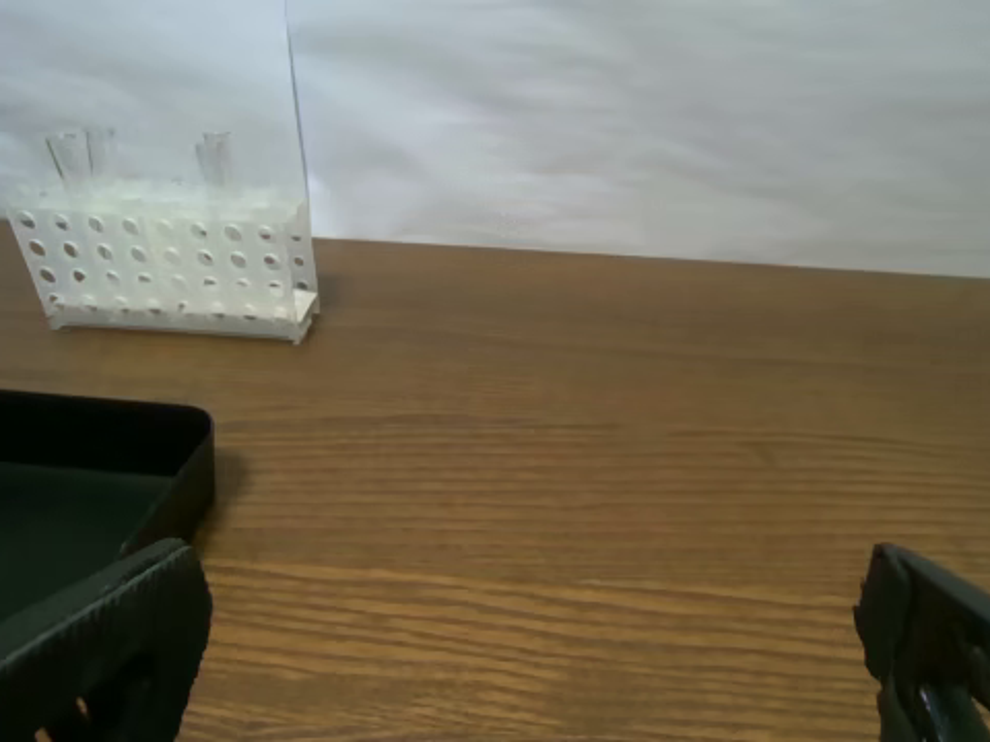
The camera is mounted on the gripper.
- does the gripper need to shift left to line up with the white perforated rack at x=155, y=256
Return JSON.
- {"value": true}
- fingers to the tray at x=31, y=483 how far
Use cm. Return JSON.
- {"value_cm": 35}
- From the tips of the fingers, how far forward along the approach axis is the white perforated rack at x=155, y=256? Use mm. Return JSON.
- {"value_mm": 345}
